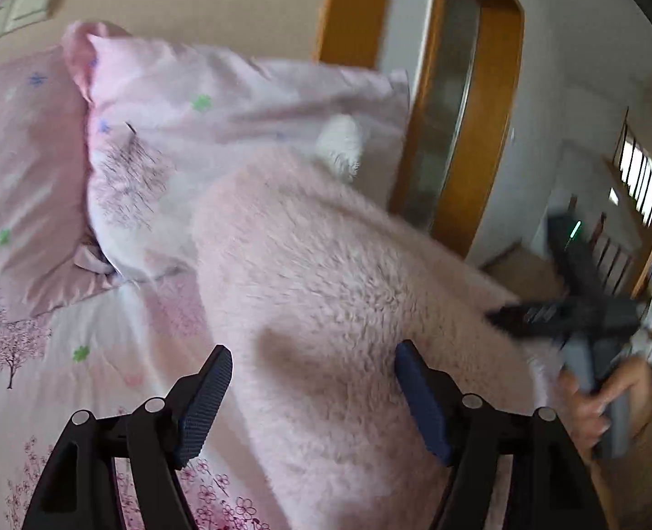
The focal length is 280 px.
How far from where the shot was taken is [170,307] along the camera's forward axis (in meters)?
0.29

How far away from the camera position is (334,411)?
3.95 inches

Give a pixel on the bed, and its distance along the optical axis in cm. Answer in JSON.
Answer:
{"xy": [102, 343], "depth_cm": 21.6}

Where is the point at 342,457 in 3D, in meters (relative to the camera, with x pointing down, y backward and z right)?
(0.072, -0.087, 0.007)

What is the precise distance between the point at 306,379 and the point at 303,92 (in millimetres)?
318

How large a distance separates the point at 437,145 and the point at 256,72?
133.9cm

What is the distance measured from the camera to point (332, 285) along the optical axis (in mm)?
133

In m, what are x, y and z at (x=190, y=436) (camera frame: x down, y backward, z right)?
(0.050, -0.063, -0.039)

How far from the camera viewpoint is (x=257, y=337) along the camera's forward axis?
0.13 m

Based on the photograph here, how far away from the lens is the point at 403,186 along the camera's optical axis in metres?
0.77

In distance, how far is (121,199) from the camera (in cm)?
26.8

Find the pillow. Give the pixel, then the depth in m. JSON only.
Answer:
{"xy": [234, 114], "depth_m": 0.273}

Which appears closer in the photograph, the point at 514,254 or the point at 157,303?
the point at 157,303

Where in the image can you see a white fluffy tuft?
(341, 146)

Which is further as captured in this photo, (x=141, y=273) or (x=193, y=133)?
(x=141, y=273)

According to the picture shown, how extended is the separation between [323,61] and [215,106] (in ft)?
1.06

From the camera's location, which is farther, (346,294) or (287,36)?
(287,36)

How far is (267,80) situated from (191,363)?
12.27 inches

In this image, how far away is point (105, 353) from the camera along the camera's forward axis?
0.674 ft

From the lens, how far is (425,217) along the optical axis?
5.055 ft

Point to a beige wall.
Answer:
(206, 11)
